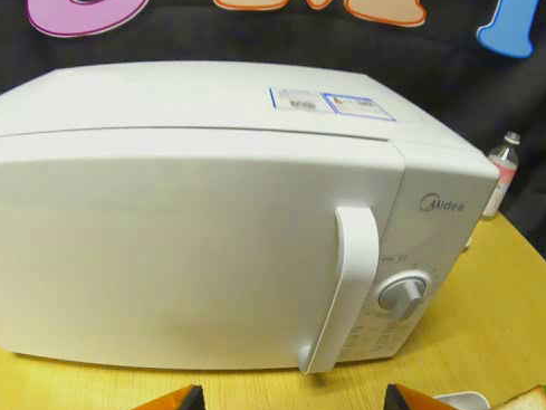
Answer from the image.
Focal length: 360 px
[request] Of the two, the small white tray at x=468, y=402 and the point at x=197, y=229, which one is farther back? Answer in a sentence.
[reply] Of the small white tray at x=468, y=402 and the point at x=197, y=229, the one farther from the camera is the small white tray at x=468, y=402.
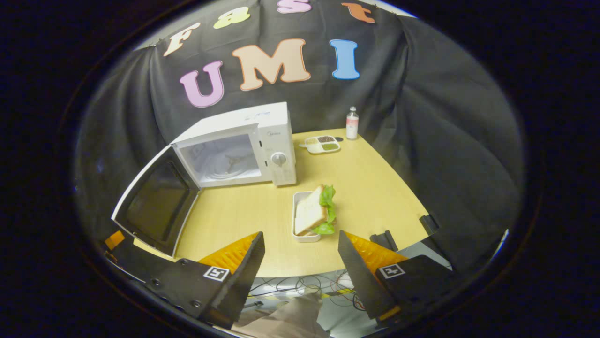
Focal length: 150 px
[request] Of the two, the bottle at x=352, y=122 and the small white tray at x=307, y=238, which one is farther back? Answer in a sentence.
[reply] Of the bottle at x=352, y=122 and the small white tray at x=307, y=238, the one farther from the camera is the bottle.
